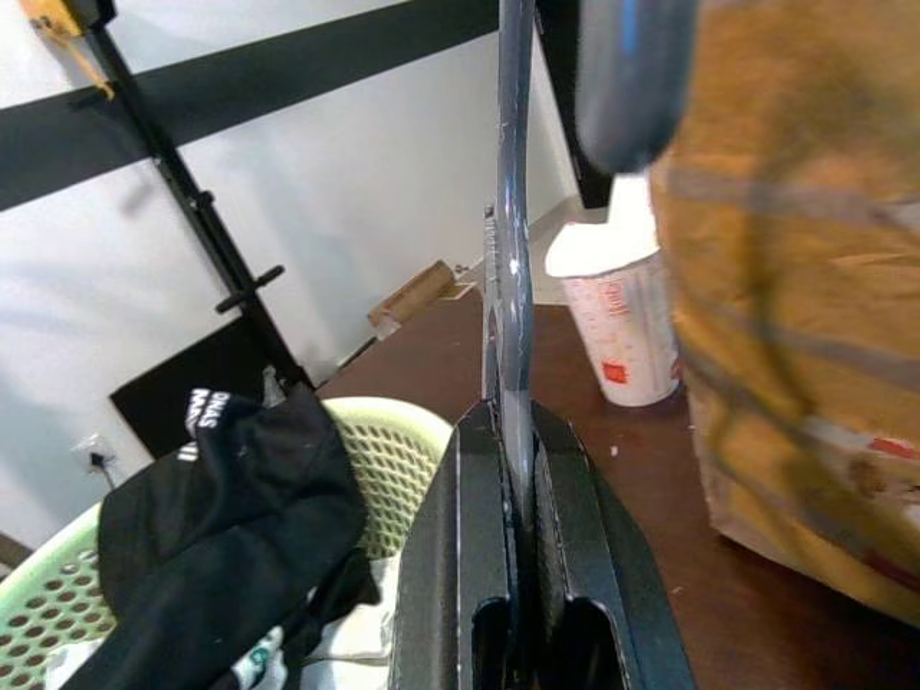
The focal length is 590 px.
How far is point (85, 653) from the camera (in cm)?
32.2
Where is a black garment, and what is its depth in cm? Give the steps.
Position in the image: (219, 542)
Edges: (100, 543), (360, 536)
Size in the image = √((360 − 100)² + (543 − 536)²) = 260 px
Actual size ≈ 16.1 cm
Distance from the camera = focal length × actual size / size in the image = 590 × 16.1 / 260 = 36.5 cm
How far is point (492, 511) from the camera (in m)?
0.076
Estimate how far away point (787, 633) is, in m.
0.268
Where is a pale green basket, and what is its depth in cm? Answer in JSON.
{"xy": [52, 607], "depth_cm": 34.4}
